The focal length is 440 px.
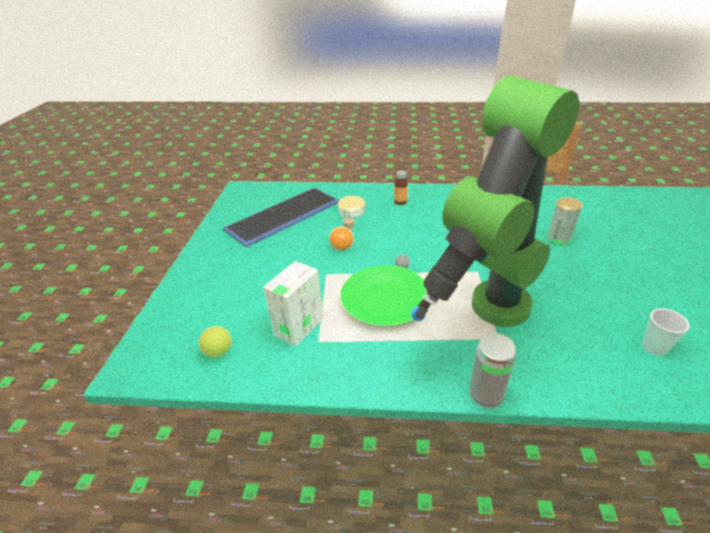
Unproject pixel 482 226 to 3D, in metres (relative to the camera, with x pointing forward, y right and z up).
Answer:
(0.698, 0.206, 0.064)

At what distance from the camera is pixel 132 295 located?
8.389ft

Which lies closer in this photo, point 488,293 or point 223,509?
point 488,293

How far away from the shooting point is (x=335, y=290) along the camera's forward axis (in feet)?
3.623

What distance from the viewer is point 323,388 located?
2.854 feet

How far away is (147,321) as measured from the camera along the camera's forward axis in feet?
3.431

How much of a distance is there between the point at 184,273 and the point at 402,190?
2.282 feet

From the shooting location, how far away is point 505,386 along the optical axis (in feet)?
2.560

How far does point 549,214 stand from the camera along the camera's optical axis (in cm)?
135.0

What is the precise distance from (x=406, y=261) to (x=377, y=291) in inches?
4.68

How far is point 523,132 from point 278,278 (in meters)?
0.543

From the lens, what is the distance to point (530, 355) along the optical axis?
2.988ft

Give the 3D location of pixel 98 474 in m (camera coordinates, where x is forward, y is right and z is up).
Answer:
(1.715, -0.994, -0.808)

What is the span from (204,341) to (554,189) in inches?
47.82

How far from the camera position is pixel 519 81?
70.6 cm

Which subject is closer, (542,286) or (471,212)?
(471,212)

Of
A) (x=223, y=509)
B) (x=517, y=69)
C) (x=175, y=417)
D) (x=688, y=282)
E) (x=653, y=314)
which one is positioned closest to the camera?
(x=653, y=314)

